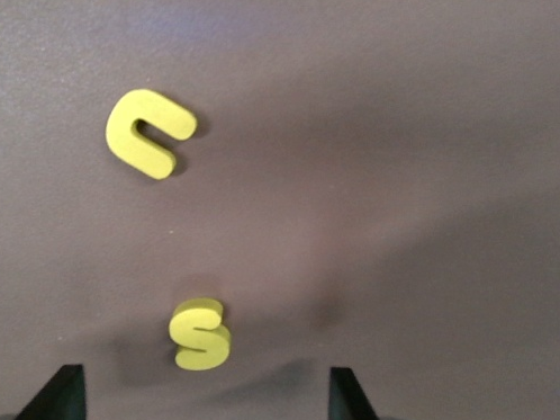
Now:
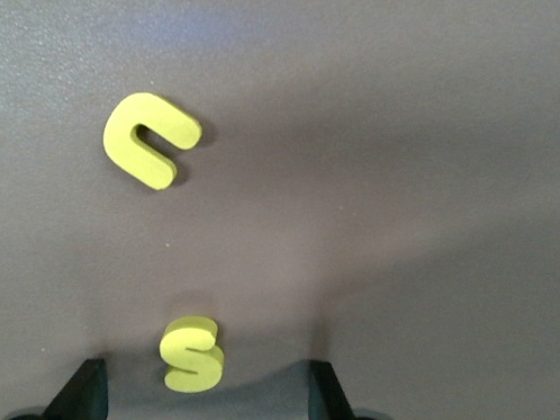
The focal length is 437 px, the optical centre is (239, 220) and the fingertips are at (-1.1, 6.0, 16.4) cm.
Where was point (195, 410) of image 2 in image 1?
[205, 388]
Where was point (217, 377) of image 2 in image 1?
[225, 354]
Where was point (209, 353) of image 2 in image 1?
[216, 331]
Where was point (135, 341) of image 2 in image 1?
[145, 324]
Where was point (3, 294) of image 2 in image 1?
[19, 287]
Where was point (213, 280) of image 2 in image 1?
[216, 263]
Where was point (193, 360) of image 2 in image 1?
[201, 339]
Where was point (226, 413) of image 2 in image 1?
[236, 390]
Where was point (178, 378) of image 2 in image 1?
[188, 357]
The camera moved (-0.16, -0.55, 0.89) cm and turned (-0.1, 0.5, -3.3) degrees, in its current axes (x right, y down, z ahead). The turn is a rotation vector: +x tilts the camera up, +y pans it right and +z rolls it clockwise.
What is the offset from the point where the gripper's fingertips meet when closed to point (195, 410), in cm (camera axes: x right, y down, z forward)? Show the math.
Same point in image 1: (205, 388)
Lens distortion: small
Corrected for the turn = (205, 388) rotated by (0.1, -0.5, 3.3) degrees = (192, 385)
Shift in y = 385 - 410 = -25 px
Pixels from centre = 385 - 220 = 165 px
Depth = (focal length × move down - pixels from centre × move ahead) / shift = (437 × (-0.55) - 165 × 0.89) / (-25) = (-240.35 - 146.85) / (-25) = -387.2 / (-25) = 15.5 cm
Right of the camera = (x - centre x) × depth / focal length = (195 - 239) × 15.5 / 437 = -1.6 cm
Down from the camera = (y - centre y) × depth / focal length = (410 - 220) × 15.5 / 437 = 6.7 cm
Offset = (right, down, depth) - fingertips = (-1.6, 6.7, 15.5) - (-1.1, 6.0, 16.4) = (-0.5, 0.7, -0.9) cm
Would closing now pinch that exact spot? yes
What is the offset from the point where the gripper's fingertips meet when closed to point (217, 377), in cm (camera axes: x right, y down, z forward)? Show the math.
Same point in image 1: (225, 354)
Lens distortion: small
Corrected for the turn = (225, 354) rotated by (0.1, -0.5, 3.3) degrees = (214, 352)
Shift in y = 352 - 377 = -25 px
Pixels from centre = 352 - 220 = 132 px
Depth = (focal length × move down - pixels from centre × move ahead) / shift = (437 × (-0.55) - 132 × 0.89) / (-25) = (-240.35 - 117.48) / (-25) = -357.83 / (-25) = 14.3 cm
Right of the camera = (x - centre x) × depth / focal length = (217 - 239) × 14.3 / 437 = -0.7 cm
Down from the camera = (y - centre y) × depth / focal length = (377 - 220) × 14.3 / 437 = 5.1 cm
Offset = (right, down, depth) - fingertips = (-0.7, 5.1, 14.3) - (-1.1, 6.0, 16.4) = (0.4, -0.9, -2.1) cm
Would closing now pinch that exact spot? maybe
